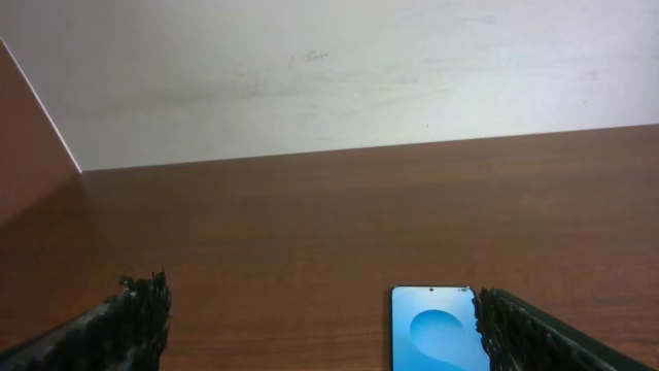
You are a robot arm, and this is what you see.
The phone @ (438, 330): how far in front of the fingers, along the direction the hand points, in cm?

Looks like 12.6 cm.

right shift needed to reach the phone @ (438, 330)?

yep

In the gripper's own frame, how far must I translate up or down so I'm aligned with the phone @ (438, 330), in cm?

You'd move 15.8 cm down.

